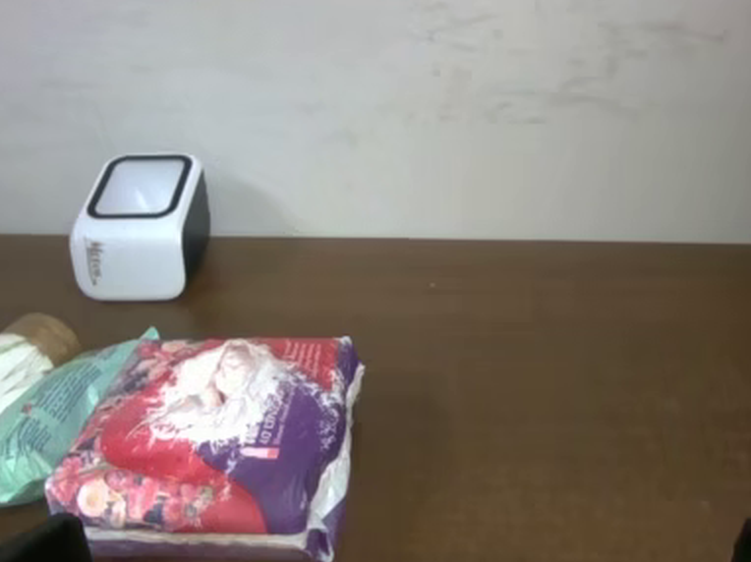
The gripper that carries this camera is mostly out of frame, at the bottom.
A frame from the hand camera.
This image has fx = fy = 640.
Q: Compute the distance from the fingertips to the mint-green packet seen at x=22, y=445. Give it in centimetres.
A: 27.5 centimetres
